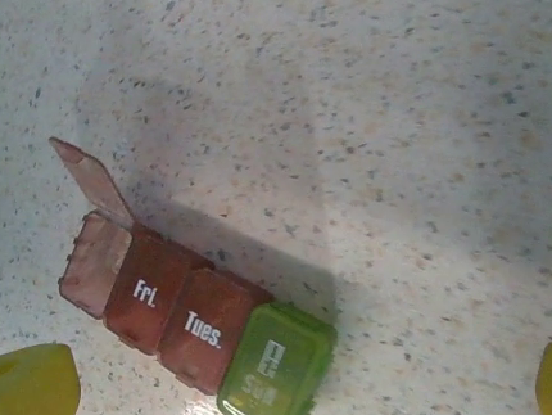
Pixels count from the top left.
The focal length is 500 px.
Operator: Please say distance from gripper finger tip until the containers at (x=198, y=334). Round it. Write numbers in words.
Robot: Ten centimetres
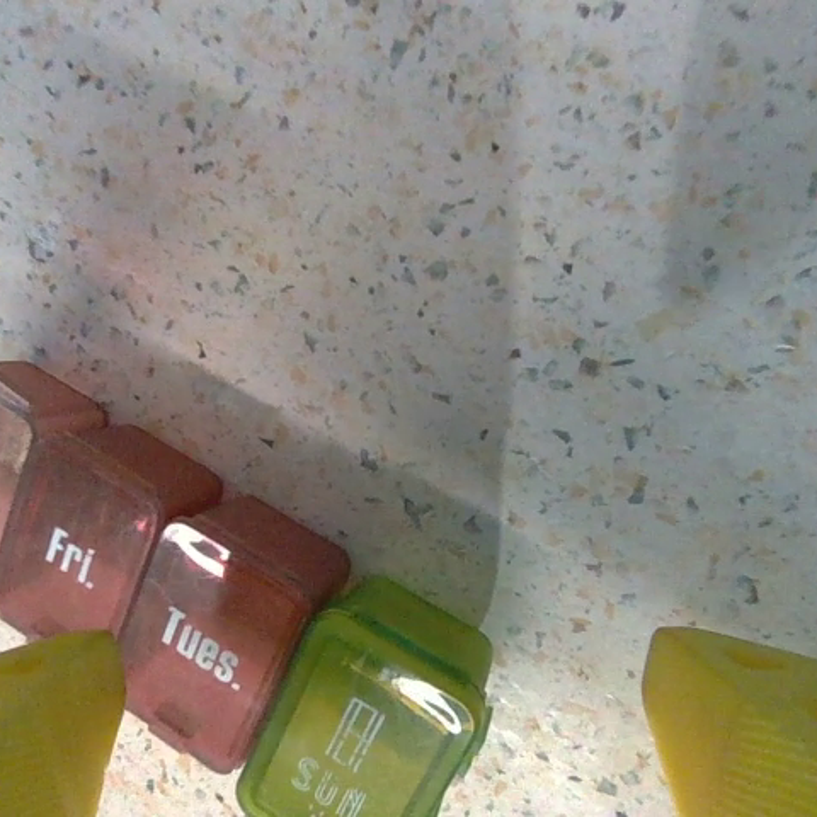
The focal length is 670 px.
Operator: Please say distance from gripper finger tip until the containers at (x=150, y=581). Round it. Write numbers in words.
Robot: Four centimetres
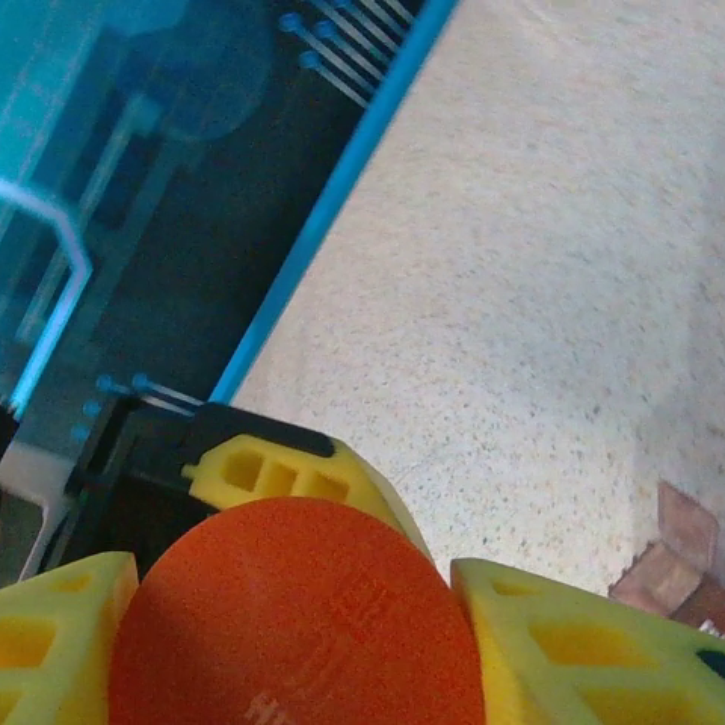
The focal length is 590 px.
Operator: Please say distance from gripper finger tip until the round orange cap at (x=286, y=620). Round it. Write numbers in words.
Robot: Two centimetres
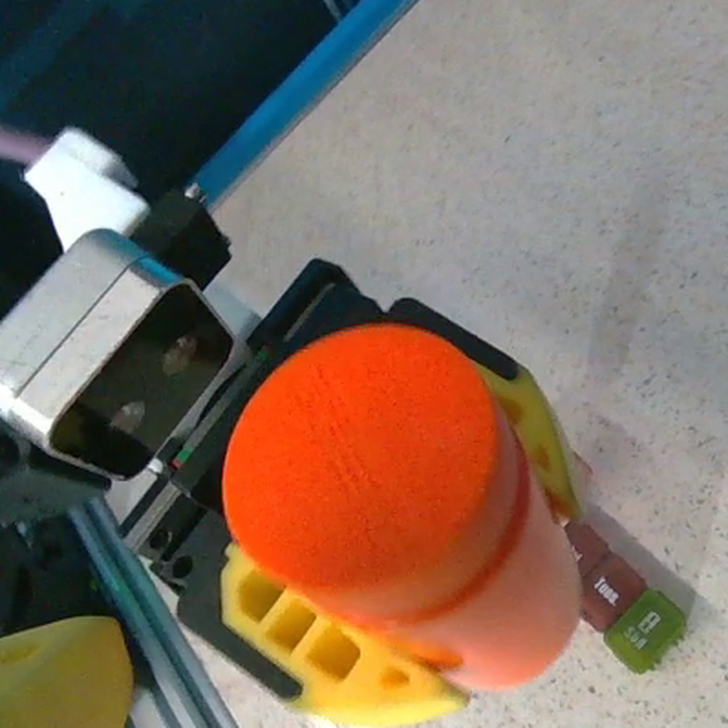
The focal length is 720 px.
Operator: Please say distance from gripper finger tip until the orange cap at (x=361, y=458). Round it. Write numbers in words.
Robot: Four centimetres
